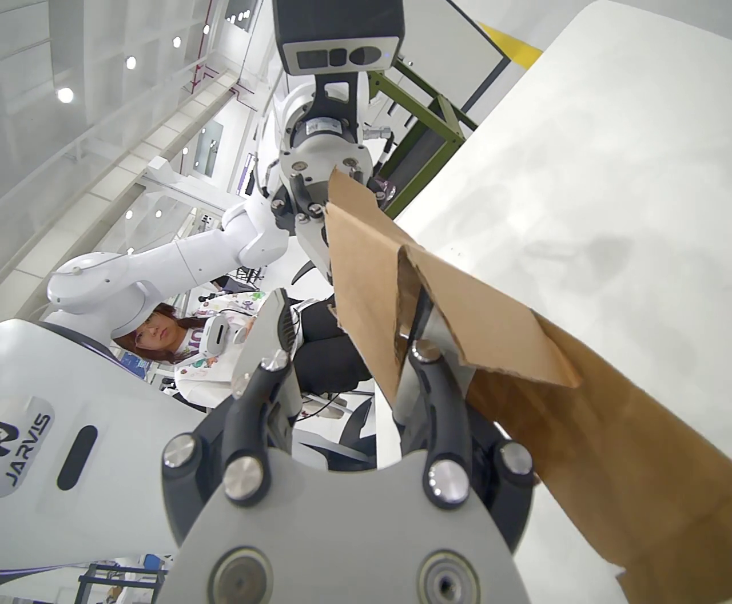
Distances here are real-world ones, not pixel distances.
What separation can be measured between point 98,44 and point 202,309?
4.936 meters

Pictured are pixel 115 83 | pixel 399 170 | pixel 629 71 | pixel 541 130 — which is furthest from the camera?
pixel 115 83

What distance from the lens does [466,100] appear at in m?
1.257

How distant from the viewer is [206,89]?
17.534ft

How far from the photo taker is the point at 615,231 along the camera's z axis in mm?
240

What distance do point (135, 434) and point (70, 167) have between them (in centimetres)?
544.2

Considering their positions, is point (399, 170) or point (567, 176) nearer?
point (567, 176)

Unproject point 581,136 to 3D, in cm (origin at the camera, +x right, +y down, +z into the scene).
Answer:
(25.0, -16.8, 28.9)

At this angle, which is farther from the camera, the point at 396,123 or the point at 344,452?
the point at 396,123

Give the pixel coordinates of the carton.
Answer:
(491, 327)

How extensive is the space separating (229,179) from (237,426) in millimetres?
6455

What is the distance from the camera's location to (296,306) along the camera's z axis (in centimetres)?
107.5

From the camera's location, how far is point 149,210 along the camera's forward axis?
4.648m

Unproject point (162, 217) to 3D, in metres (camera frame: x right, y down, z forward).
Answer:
(-3.671, -1.251, 4.890)

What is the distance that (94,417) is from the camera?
30.2cm

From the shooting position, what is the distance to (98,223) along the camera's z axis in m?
3.890

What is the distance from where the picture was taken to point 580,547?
0.188 m

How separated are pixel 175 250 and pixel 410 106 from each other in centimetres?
64.7
